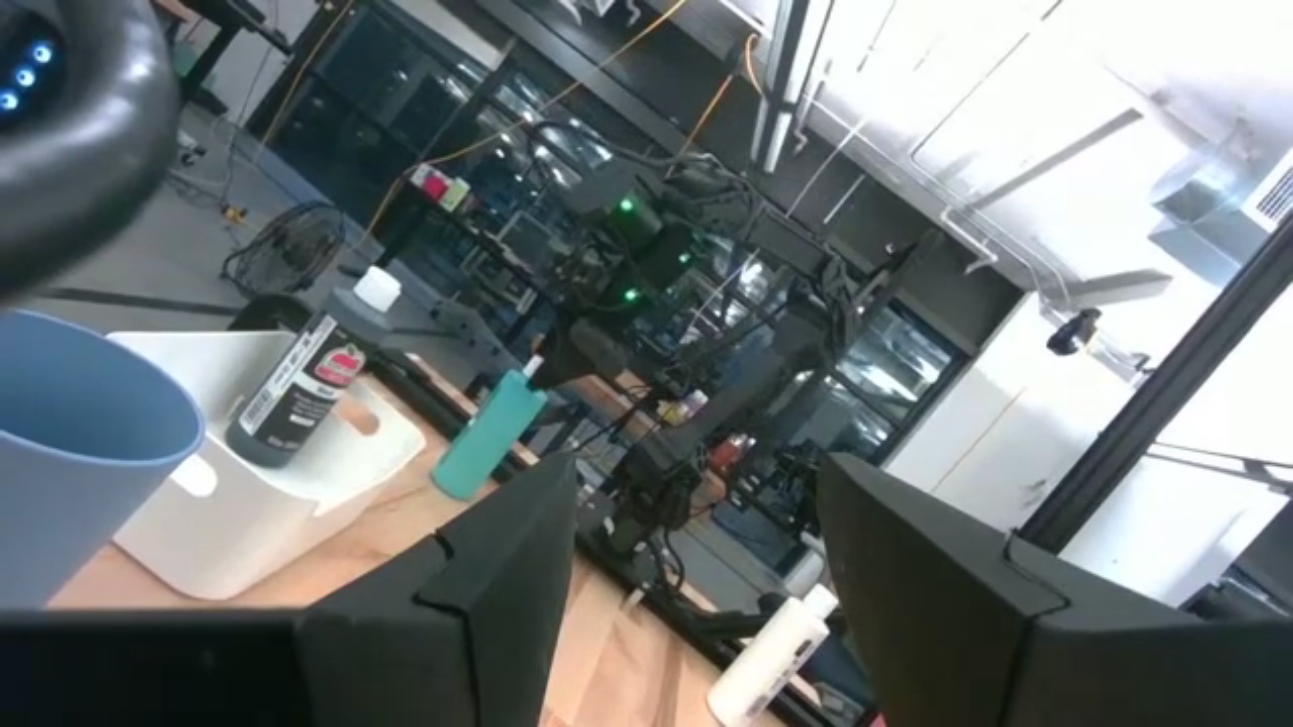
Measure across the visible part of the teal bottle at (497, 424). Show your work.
True size ≈ 13.6 cm
Opposite edges: (447, 491), (528, 385)
Size in pixels = √((528 - 447)² + (491 - 385)²) = 133 px
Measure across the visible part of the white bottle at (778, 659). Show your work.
True size ≈ 5.3 cm
Opposite edges: (753, 638), (794, 673)
Size in pixels = √((794 - 753)² + (673 - 638)²) = 54 px
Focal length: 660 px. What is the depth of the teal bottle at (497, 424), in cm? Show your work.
Distance = focal length × true size / size in pixels = 660 × 13.6 / 133 = 67.5 cm
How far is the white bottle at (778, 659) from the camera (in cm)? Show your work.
Distance = focal length × true size / size in pixels = 660 × 5.3 / 54 = 64.8 cm
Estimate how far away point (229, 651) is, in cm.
3.4
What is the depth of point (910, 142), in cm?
416.6
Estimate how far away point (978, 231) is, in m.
4.443
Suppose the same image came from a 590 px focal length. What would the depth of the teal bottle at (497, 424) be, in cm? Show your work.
Distance = focal length × true size / size in pixels = 590 × 13.6 / 133 = 60.3 cm
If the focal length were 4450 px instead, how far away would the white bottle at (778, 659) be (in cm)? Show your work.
Distance = focal length × true size / size in pixels = 4450 × 5.3 / 54 = 436.8 cm
